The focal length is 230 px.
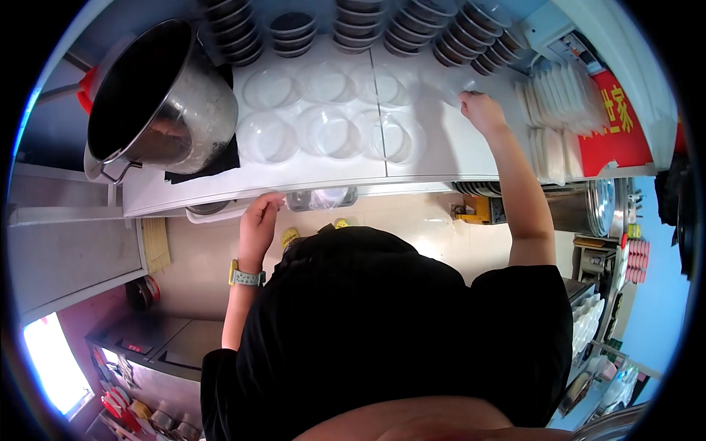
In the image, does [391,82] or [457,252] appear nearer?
[391,82]

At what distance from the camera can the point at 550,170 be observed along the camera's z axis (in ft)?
1.387

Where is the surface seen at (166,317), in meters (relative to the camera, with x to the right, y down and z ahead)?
(-1.287, 0.659, 1.075)

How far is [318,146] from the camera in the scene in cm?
43.0

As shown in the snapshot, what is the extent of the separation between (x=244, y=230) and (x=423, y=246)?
1332mm

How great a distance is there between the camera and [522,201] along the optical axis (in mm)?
299

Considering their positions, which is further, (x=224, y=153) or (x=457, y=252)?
(x=457, y=252)

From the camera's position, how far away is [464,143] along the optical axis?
1.535 feet

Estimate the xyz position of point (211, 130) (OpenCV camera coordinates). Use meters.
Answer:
(-0.240, -0.158, 0.310)

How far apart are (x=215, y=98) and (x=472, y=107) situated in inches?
18.64

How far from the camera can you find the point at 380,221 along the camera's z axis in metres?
1.451

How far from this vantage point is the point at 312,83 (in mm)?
416

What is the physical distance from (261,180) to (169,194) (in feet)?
0.816

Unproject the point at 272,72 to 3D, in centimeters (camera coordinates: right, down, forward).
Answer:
(-17.7, -33.6, 40.3)

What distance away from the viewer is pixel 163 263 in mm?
1117

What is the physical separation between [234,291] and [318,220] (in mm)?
1050

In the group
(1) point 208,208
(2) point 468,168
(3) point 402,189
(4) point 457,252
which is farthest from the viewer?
(4) point 457,252

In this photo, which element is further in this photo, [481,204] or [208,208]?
[481,204]

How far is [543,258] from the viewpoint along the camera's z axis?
24.2 centimetres

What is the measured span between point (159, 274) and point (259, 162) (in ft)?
4.754

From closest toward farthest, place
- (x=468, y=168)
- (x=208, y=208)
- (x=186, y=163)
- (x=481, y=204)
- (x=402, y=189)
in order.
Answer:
(x=186, y=163), (x=468, y=168), (x=208, y=208), (x=402, y=189), (x=481, y=204)

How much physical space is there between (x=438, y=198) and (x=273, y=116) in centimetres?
131.8

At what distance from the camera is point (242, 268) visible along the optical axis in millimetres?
358
